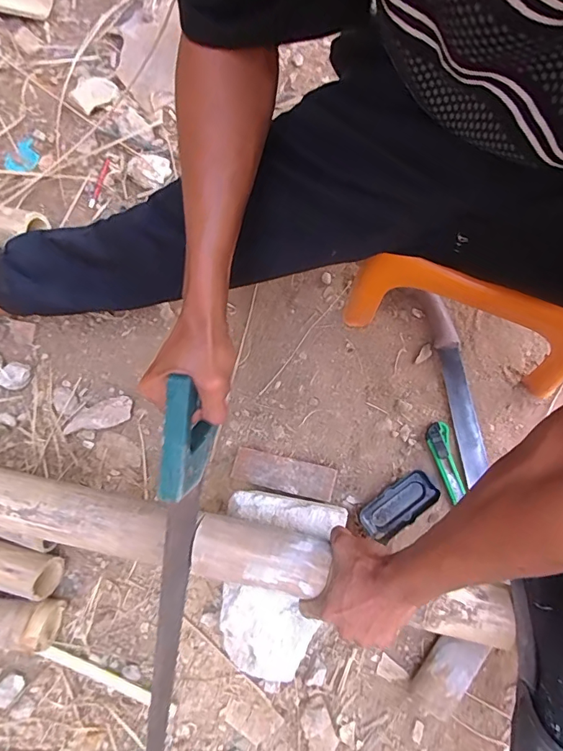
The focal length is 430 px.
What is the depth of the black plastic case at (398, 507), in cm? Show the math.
Endpoints: (365, 534), (429, 479)
True size ~ 11.3 cm
Size in the image = sqrt((429 - 365)**2 + (534 - 479)**2) = 84 px
Depth = focal length * true size / size in the image = 430 * 11.3 / 84 = 57.8 cm
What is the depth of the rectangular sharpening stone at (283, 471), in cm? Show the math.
Endpoints: (233, 463), (334, 487)
True size ~ 14.1 cm
Size in the image = sqrt((334 - 233)**2 + (487 - 463)**2) = 104 px
Depth = focal length * true size / size in the image = 430 * 14.1 / 104 = 58.3 cm
